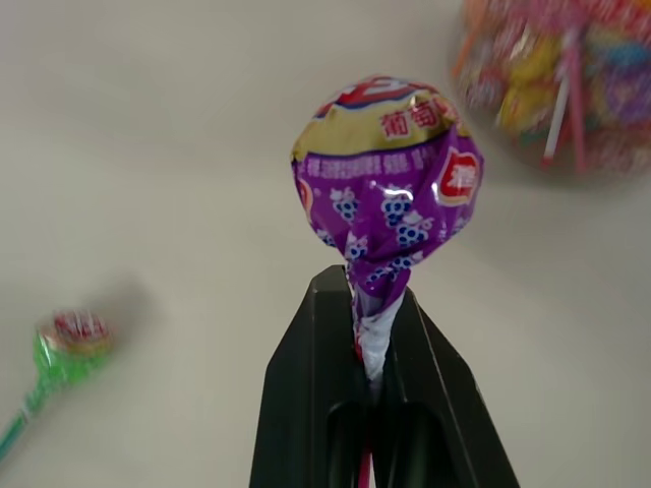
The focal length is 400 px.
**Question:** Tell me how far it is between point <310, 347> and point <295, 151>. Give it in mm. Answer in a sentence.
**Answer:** It comes to 32 millimeters.

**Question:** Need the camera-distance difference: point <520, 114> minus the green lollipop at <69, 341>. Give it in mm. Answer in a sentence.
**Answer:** It's 36 millimeters deeper.

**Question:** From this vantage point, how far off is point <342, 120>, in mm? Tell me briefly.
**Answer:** Depth: 61 millimeters.

